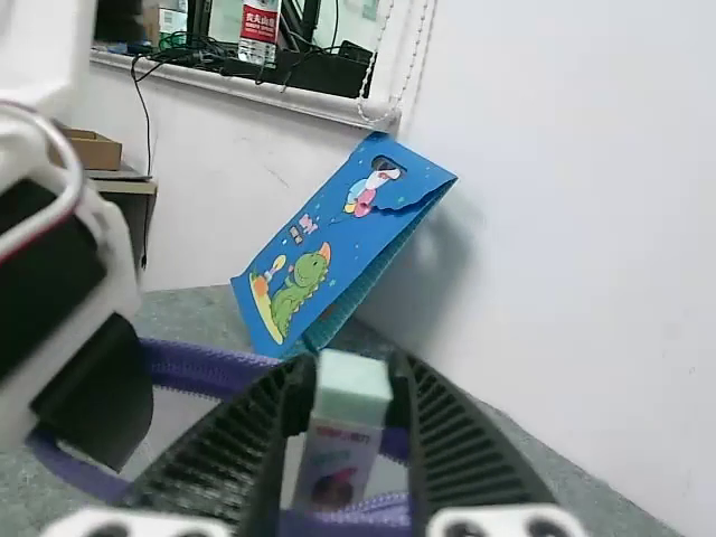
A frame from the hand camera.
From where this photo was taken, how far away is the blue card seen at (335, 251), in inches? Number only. 19.3
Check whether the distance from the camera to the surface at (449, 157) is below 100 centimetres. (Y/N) Y
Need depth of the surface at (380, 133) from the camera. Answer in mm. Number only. 568
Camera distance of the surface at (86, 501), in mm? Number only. 319
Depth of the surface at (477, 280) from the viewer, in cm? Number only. 53.6
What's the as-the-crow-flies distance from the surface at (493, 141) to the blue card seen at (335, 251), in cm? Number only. 19.6
